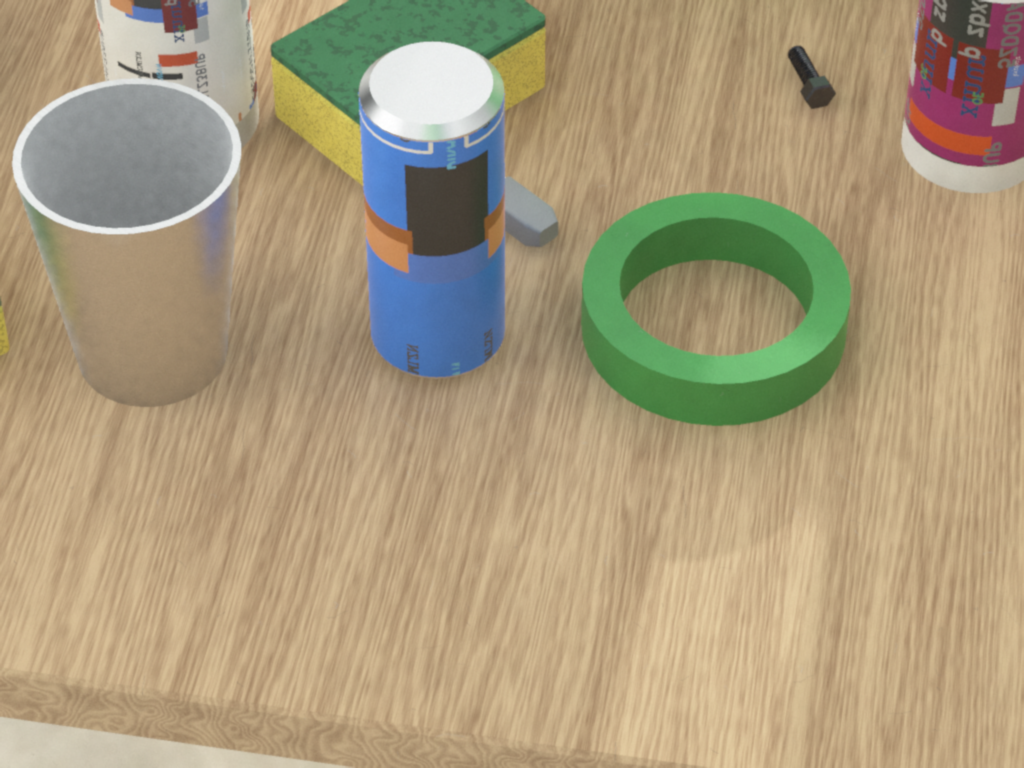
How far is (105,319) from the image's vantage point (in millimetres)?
1112

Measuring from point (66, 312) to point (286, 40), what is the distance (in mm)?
178

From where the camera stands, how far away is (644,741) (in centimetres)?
104.8

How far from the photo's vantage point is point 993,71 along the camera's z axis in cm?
118.7

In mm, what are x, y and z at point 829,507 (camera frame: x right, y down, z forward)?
(119, 46, 1121)

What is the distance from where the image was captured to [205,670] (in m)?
1.069

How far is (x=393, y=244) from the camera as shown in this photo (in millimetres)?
1112

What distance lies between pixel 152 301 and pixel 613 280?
185mm

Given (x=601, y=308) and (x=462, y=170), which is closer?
(x=462, y=170)

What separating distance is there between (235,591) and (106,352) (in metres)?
0.109

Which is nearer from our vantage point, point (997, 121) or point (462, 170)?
point (462, 170)

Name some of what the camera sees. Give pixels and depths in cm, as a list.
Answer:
- can [434,207]: 109.2 cm

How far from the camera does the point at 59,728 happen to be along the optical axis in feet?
6.618

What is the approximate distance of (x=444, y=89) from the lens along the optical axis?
1079 mm

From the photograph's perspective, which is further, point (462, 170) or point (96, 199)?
point (96, 199)

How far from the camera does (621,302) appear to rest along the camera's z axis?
1.160 m

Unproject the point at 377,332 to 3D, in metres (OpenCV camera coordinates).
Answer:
(-0.052, -0.020, 1.160)

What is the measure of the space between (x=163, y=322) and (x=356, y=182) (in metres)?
0.155
